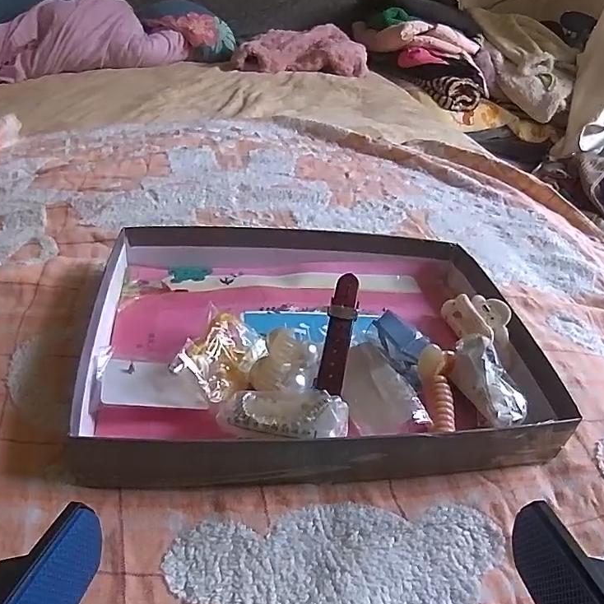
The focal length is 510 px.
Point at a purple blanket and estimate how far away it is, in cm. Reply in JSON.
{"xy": [16, 44], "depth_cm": 103.4}
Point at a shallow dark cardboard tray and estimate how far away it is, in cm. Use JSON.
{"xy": [304, 459], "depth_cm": 25.5}
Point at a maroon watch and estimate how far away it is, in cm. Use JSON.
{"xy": [336, 340], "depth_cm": 27.8}
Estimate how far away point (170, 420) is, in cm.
28.7
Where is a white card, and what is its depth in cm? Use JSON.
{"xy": [148, 389], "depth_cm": 29.0}
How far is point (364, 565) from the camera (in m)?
0.243
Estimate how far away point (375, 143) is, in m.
0.746
